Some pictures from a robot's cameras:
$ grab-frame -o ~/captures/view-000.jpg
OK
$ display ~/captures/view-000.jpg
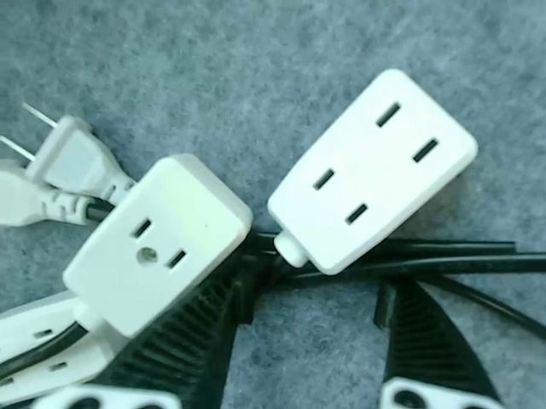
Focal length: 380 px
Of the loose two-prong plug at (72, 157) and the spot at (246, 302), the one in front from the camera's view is the spot at (246, 302).
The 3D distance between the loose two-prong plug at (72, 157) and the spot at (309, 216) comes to 106 millimeters.
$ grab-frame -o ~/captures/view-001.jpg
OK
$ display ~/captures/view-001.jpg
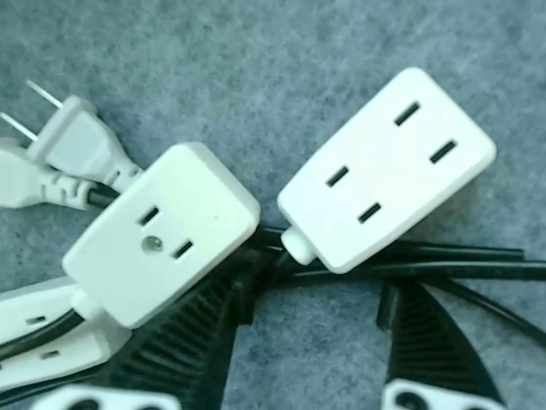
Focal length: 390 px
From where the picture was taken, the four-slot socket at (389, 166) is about 110 millimeters away.
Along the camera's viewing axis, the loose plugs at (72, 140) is 160 millimeters out.
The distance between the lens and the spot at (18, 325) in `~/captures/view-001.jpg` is 143 millimeters.
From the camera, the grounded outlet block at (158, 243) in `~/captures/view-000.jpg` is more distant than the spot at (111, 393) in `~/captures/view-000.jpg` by 51 millimeters.
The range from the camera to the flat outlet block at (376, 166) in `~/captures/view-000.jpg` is 113 millimeters.
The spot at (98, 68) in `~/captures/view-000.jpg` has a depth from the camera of 166 millimeters.
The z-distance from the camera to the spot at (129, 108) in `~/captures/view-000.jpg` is 166 millimeters.
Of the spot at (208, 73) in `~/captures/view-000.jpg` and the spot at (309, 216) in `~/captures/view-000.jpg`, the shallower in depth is the spot at (309, 216) in `~/captures/view-000.jpg`.
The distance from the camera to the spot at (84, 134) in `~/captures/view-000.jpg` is 162 millimeters.
